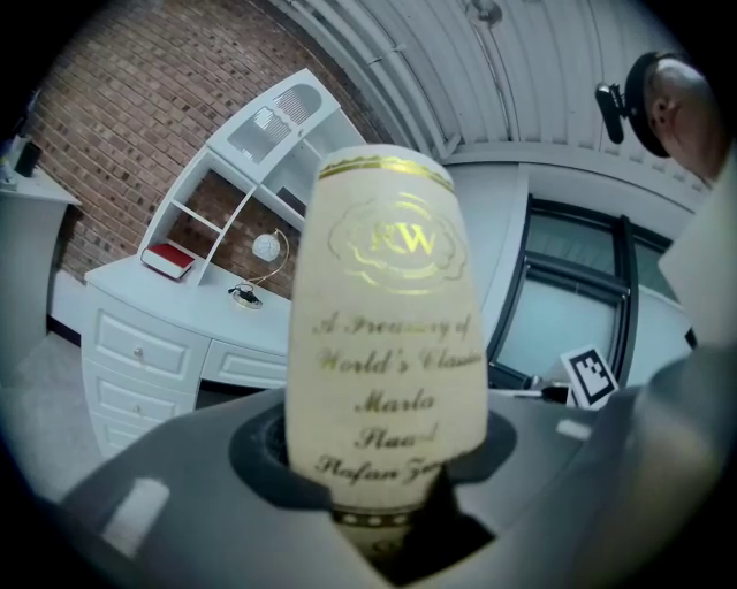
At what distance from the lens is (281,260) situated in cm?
106.9

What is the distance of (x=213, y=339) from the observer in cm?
37.9

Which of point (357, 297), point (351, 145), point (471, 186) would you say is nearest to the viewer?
point (357, 297)

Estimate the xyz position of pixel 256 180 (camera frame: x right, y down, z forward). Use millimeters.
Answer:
(-490, -485, 580)

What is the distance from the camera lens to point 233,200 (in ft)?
2.450

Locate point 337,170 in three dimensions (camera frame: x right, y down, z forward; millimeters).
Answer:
(-17, -60, 74)

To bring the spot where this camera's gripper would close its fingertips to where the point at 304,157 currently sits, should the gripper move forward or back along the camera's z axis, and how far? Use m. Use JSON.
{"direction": "forward", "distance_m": 0.665}

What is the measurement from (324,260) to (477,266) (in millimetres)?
1164

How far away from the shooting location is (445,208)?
0.073 metres

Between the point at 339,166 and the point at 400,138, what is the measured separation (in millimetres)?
1902

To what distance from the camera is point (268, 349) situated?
1.675 feet

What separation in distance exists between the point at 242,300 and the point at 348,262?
90.1cm

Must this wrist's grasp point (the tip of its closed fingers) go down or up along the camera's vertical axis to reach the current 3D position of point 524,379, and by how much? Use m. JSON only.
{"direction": "down", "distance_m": 0.448}

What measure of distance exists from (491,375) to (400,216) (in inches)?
47.34

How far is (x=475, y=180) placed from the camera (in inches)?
49.61

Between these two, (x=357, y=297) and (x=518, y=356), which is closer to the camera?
(x=357, y=297)

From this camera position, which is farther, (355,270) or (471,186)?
(471,186)

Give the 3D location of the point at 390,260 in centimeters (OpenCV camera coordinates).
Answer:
(0.7, -1.2, 6.2)

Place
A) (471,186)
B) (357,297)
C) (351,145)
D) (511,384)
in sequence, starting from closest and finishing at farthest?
(357,297)
(511,384)
(351,145)
(471,186)

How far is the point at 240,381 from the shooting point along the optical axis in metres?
0.454

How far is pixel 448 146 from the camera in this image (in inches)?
49.28

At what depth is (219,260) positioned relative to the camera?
79.5cm

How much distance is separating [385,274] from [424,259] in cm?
1.7

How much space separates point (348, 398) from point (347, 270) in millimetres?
44

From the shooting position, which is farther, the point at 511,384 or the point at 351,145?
the point at 351,145

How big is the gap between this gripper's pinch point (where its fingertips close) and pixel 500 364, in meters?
1.186

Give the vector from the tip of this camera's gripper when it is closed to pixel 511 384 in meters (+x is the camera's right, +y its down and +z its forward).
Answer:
(0.817, 0.485, 0.680)
